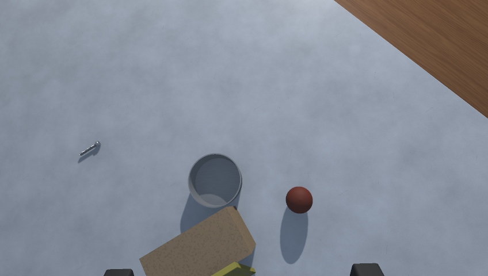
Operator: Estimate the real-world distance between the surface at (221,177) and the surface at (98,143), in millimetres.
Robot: 183 mm
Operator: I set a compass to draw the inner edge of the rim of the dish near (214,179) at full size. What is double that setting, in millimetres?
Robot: 64 mm
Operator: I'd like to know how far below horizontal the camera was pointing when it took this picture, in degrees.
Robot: 75 degrees
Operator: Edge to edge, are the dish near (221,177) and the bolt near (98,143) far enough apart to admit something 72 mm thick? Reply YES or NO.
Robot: YES
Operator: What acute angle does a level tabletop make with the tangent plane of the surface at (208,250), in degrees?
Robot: 0 degrees
